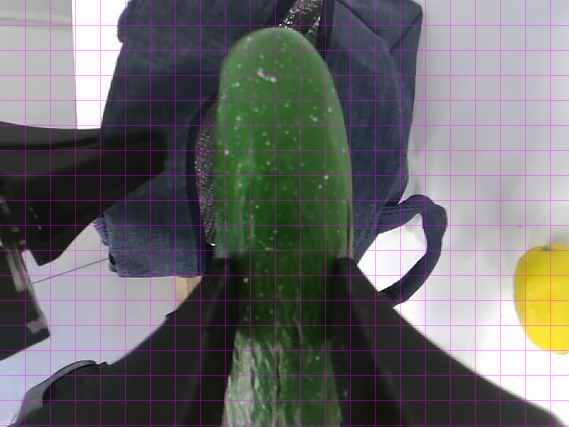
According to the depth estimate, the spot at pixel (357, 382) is 85 mm from the camera.
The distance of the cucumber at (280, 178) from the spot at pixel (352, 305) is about 36 mm.
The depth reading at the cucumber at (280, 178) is 109 mm.
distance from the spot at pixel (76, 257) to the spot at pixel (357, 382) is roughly 1401 mm
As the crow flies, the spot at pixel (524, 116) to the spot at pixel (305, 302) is 240 mm.
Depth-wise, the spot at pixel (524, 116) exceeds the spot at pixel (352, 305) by 190 mm.
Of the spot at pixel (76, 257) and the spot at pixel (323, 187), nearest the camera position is the spot at pixel (323, 187).
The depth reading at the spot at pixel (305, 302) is 109 mm.
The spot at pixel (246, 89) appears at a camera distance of 112 mm.
